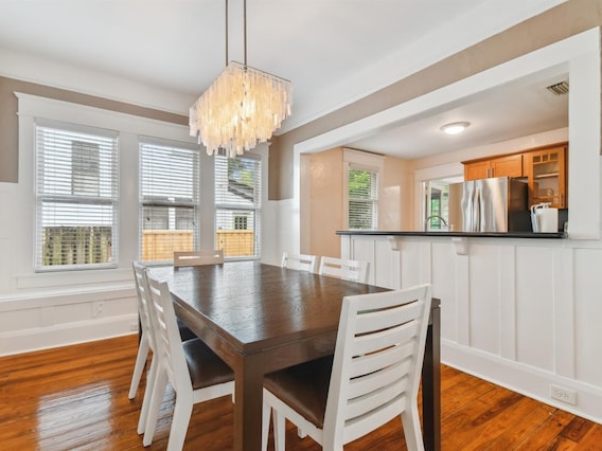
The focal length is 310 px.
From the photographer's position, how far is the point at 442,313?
8.69 feet

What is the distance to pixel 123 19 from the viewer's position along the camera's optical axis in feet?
7.89

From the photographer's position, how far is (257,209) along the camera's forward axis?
438cm

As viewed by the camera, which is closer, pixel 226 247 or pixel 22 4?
pixel 22 4

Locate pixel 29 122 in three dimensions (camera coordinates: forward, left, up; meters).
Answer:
(2.94, 2.57, 0.98)

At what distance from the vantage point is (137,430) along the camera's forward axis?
1.72 m

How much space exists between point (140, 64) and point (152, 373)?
2.84m

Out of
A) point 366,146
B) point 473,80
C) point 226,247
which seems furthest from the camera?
point 366,146

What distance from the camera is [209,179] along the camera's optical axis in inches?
157

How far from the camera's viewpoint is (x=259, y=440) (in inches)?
38.1

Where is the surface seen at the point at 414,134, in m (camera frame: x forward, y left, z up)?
(4.59, -1.66, 1.32)

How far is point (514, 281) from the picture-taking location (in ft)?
7.20

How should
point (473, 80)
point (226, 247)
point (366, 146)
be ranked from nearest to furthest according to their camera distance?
point (473, 80)
point (226, 247)
point (366, 146)

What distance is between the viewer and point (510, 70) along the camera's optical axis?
2073 mm

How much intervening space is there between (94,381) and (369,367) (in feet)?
7.29

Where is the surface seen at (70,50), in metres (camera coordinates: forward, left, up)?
(2.83, 2.09, 1.59)

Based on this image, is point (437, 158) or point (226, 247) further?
point (437, 158)

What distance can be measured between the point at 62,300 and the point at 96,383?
3.75 feet

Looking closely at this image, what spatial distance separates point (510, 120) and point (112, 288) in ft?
16.6

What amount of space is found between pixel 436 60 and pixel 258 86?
148 centimetres

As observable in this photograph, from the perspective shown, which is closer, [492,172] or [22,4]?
[22,4]

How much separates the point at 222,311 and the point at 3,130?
310 cm

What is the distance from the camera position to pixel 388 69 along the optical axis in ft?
9.38
